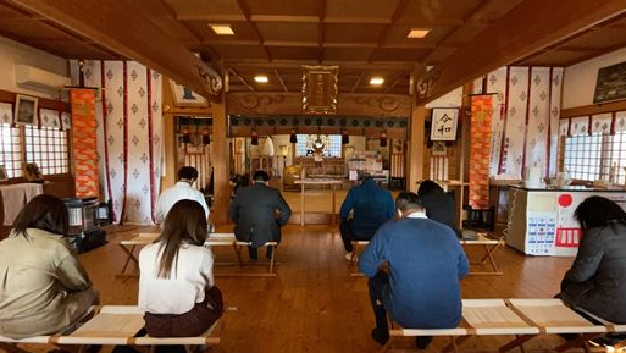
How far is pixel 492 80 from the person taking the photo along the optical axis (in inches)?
266

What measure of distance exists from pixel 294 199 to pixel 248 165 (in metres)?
5.16

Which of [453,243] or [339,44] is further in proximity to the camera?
[339,44]

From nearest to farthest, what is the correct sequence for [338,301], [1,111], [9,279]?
[9,279] → [338,301] → [1,111]

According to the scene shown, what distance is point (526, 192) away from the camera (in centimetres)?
488

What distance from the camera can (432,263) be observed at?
2.00 meters

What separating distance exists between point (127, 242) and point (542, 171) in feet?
23.3

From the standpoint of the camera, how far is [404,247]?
2.02m

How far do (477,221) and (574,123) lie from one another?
2.47m

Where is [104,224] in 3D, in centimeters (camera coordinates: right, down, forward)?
(-387, 88, 675)

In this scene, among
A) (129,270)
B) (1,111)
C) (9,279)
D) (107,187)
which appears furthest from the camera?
(107,187)

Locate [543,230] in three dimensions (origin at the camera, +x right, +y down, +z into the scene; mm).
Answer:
(3211, 747, 4897)

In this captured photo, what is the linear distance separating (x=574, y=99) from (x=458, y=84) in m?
4.12

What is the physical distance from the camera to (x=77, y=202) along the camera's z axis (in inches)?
210

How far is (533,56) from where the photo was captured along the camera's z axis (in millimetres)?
5922

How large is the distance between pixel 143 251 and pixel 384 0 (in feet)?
11.0

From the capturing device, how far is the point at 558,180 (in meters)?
5.32

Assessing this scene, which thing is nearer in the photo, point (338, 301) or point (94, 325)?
point (94, 325)

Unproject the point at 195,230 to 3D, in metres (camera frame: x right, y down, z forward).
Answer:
(-0.64, 0.29, 1.98)

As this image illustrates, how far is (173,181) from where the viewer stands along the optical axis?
22.6ft

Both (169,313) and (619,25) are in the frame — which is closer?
(169,313)

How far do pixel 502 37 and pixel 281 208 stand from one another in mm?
2738

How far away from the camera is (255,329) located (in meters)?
2.89
